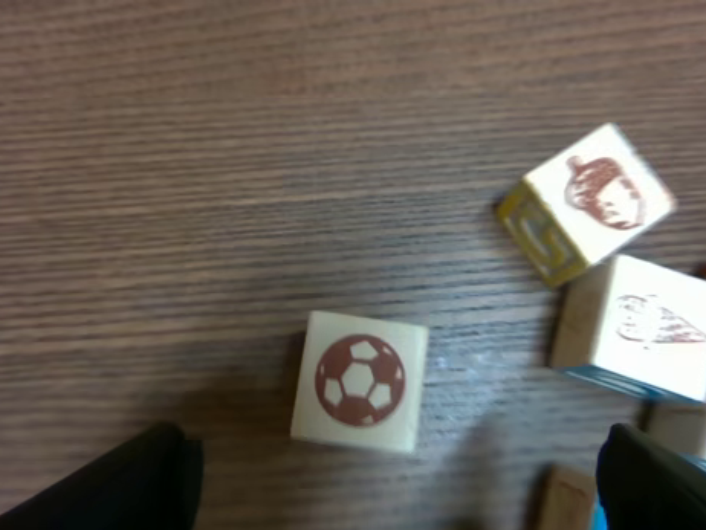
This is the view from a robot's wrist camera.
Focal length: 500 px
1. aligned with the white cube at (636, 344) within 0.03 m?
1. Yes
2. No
2
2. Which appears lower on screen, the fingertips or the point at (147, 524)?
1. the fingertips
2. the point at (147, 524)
2
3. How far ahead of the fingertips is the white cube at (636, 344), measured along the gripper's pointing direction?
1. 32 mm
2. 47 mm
1
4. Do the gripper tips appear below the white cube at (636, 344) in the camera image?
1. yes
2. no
1
